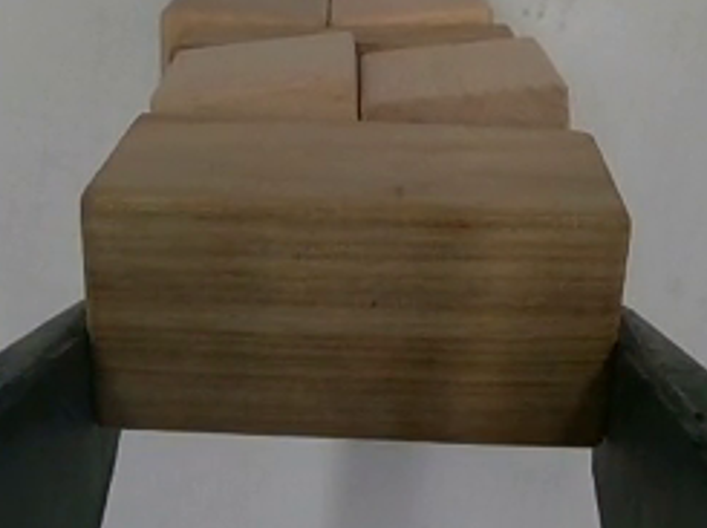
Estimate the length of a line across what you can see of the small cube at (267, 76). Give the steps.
True span ≈ 2.9 cm
Edge pixels: (165, 76), (356, 76)
Span in the image = 356 − 165 = 191 px
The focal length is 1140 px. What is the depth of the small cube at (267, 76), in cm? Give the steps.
Depth = focal length × true span ÷ span in the image = 1140 × 2.9 ÷ 191 = 17.3 cm
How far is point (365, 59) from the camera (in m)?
0.183
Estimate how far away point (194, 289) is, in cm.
12.8
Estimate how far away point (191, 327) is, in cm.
13.0
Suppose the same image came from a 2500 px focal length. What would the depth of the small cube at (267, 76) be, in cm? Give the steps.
Depth = focal length × true span ÷ span in the image = 2500 × 2.9 ÷ 191 = 38.0 cm
